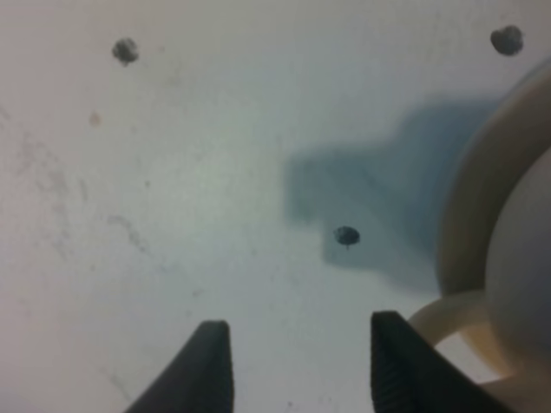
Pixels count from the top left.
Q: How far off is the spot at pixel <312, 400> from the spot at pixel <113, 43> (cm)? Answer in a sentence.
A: The segment joining the spot at pixel <113, 43> and the spot at pixel <312, 400> has a length of 13.4 cm.
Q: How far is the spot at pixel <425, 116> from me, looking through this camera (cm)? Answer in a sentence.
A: Looking through the camera, the spot at pixel <425, 116> is about 15.1 cm away.
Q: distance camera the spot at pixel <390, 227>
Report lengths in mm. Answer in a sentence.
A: The spot at pixel <390, 227> appears at a camera distance of 162 mm.
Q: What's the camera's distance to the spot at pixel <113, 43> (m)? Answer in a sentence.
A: The depth of the spot at pixel <113, 43> is 0.163 m.
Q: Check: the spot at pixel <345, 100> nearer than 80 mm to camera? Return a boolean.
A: false
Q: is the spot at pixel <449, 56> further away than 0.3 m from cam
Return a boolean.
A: false
